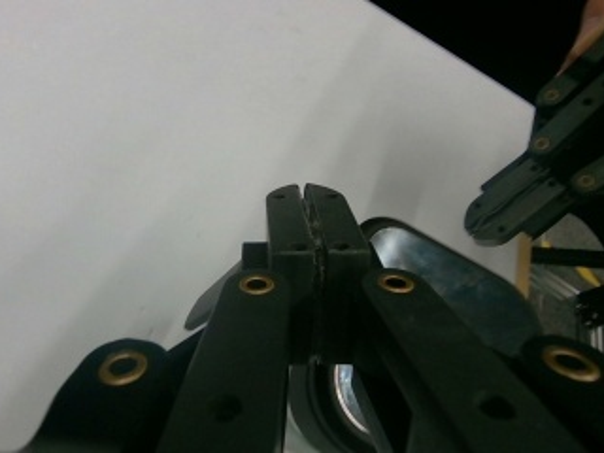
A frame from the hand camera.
<question>what depth is point (316, 423) at
Give it in centimetres. Answer in JSON.</question>
<answer>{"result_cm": 9.3}</answer>
<question>closest to cam between point (133, 142) and point (176, 72)? Answer in JSON.</question>
<answer>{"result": "point (133, 142)"}</answer>
<question>How much distance separates the camera from point (87, 148) (centimetres)? Answer in JSON.</question>
<answer>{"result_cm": 19.4}</answer>
<question>Out of point (108, 240) and point (414, 114), which is closer in? Answer in JSON.</question>
<answer>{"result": "point (108, 240)"}</answer>
<question>From this vantage point, how far off is point (155, 323) (centimetres)? Answer in JSON.</question>
<answer>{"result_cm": 17.0}</answer>
